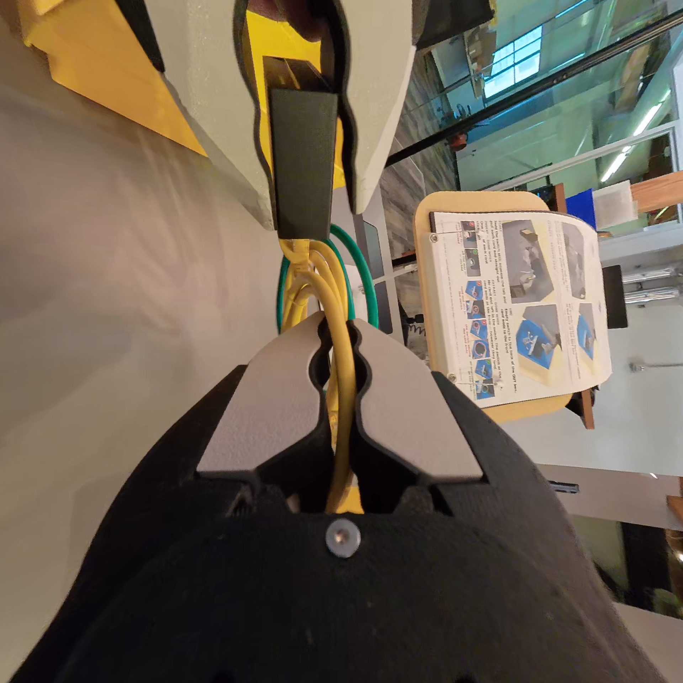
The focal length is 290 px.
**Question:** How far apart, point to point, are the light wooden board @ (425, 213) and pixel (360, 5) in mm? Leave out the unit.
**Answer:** 352

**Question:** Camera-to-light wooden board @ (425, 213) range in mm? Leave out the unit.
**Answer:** 406

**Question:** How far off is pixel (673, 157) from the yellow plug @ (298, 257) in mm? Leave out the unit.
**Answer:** 4547

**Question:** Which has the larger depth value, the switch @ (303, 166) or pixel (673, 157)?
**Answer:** pixel (673, 157)

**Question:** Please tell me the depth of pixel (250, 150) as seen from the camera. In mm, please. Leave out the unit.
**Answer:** 100

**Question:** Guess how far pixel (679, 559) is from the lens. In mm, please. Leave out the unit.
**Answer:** 4919

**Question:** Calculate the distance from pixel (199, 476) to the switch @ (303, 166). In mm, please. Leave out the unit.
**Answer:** 107

